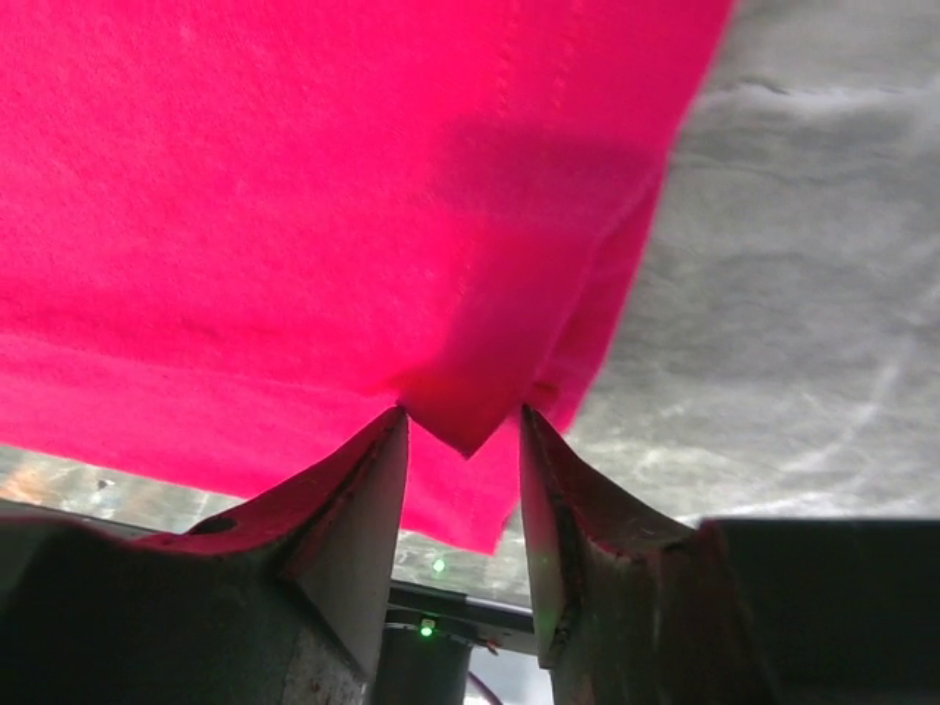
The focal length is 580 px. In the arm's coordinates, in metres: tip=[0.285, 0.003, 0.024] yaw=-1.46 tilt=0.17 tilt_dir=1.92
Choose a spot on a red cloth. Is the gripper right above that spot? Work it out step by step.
Red cloth: pixel (288, 216)
Going straight down, the gripper lands at: (464, 406)
Offset right in the image ≈ -0.034 m
Offset up in the image ≈ 0.055 m
Image right, in the arm's axes = (cos(yaw), sin(yaw)) = (cos(-1.46), sin(-1.46)) = (0.111, -0.994)
Image up, in the arm's axes = (-sin(yaw), cos(yaw)) = (0.994, 0.111)
Move = offset right × image right + offset up × image up = -0.034 × (0.111, -0.994) + 0.055 × (0.994, 0.111) = (0.051, 0.040) m
Target = tip + move = (0.285, 0.003) + (0.051, 0.040) = (0.336, 0.043) m
Length of the move = √(0.051² + 0.040²) = 0.065 m
Lined up (within 0.02 m)? 0.065 ≥ 0.02, so no
